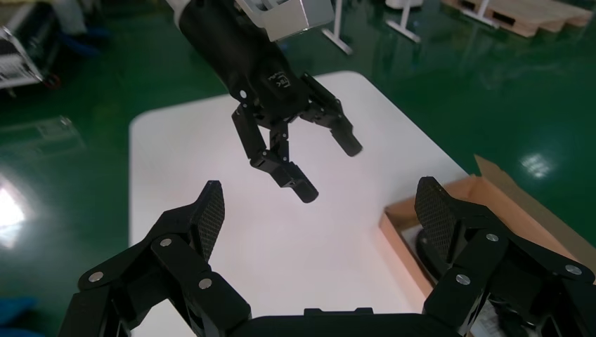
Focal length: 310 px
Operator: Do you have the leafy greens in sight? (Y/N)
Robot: N.
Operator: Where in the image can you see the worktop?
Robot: (211,140)
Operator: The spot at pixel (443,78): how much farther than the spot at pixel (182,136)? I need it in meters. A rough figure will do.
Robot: About 1.58 m.
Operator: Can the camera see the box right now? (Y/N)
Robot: Y.
